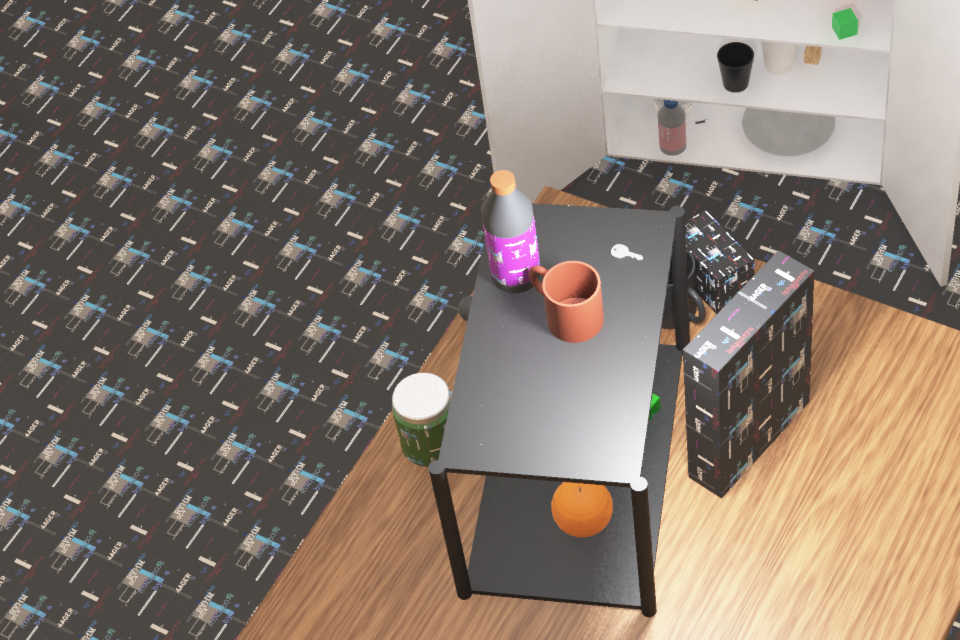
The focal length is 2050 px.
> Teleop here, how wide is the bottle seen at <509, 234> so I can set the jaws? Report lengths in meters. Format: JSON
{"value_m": 0.06}
